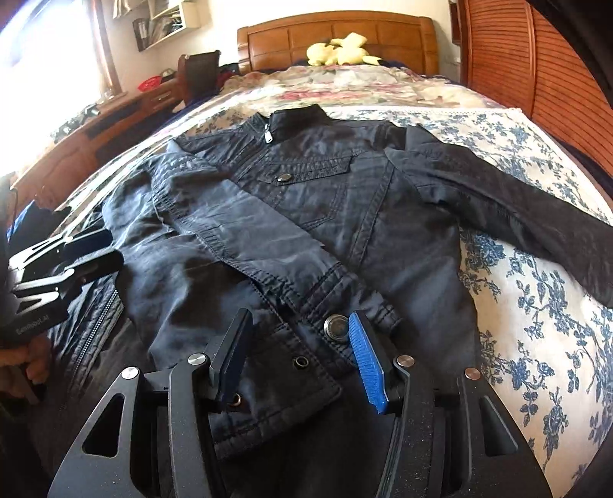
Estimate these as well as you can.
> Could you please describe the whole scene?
A bedroom is seen from close above a bed, with black gripper fingers in the foreground, one of them with a blue tip. A rumpled dark garment lies across a white cover with a blue plant pattern, and a yellow plush toy rests near the headboard. A desk stands beside a bright window on the left, and slatted wooden doors are on the right.
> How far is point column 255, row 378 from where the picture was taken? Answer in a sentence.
Point column 255, row 378 has a depth from the camera of 97 mm.
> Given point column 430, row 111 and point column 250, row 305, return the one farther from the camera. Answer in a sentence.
Comparing how far point column 430, row 111 and point column 250, row 305 are from the camera, the farther is point column 430, row 111.
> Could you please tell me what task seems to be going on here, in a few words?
Folding or arranging clothing
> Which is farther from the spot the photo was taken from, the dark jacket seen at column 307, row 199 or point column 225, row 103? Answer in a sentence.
Of the dark jacket seen at column 307, row 199 and point column 225, row 103, the one with the larger depth is point column 225, row 103.
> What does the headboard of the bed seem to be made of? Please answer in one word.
Wood
